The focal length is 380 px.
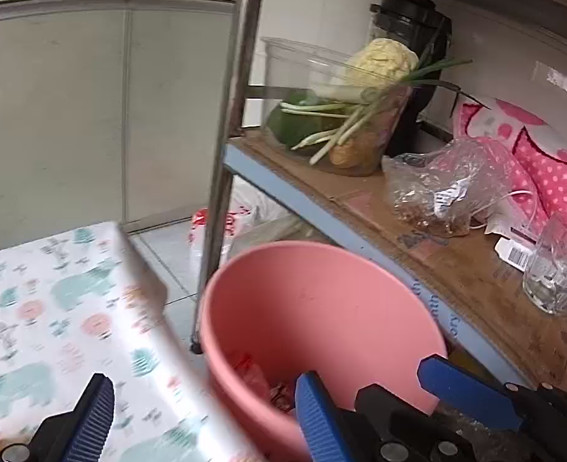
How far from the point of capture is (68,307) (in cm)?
27.0

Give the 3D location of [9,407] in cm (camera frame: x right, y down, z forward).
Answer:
(-17.8, 11.4, 18.4)

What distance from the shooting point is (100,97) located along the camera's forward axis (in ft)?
2.700

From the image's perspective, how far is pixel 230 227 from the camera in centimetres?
91.6

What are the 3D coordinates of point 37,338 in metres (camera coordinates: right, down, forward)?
(-0.184, 0.078, 0.237)

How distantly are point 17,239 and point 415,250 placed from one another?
0.946m

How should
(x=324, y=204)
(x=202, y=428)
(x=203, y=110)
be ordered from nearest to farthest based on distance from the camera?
(x=202, y=428) → (x=324, y=204) → (x=203, y=110)

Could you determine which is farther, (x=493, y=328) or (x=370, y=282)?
(x=370, y=282)

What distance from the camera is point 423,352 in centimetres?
34.0

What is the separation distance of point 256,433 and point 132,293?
150 mm

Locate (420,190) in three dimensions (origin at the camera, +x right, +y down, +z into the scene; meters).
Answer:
(0.151, -0.047, 0.400)

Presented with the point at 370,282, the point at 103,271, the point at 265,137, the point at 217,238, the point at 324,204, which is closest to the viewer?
the point at 103,271

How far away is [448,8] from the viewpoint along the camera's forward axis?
0.612m

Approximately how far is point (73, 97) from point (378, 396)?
91.2 centimetres

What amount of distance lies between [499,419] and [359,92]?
0.401 meters

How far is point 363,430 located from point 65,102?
3.055ft

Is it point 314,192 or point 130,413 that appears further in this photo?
point 314,192

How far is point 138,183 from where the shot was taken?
1.036 meters

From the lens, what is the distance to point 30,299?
26.3cm

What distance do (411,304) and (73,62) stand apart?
33.14 inches

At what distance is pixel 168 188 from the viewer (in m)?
1.121

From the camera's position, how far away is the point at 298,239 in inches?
24.46
